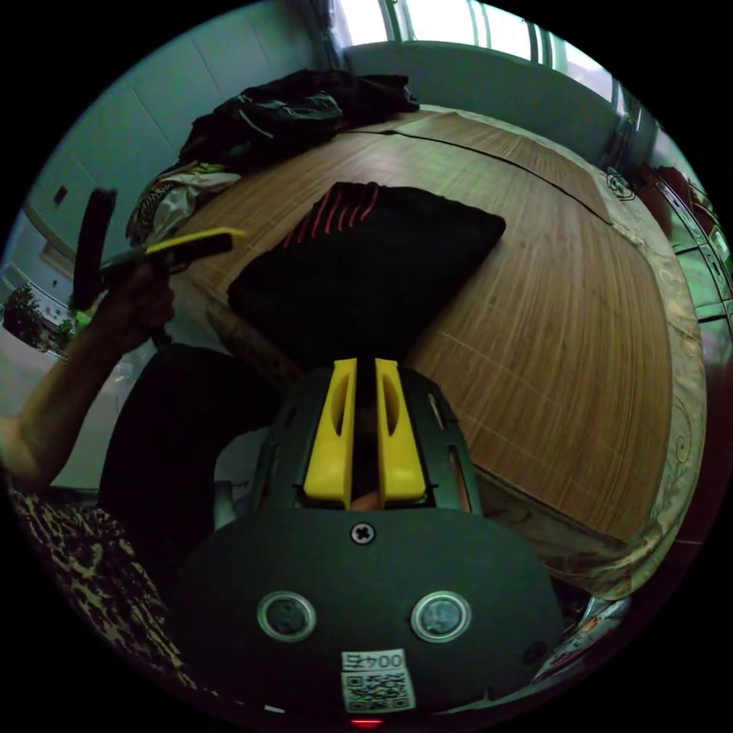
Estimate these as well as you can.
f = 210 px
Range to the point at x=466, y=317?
20.3cm
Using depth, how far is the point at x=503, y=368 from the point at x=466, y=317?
6.5cm
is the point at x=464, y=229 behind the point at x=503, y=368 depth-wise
yep
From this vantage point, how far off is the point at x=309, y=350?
19.3cm
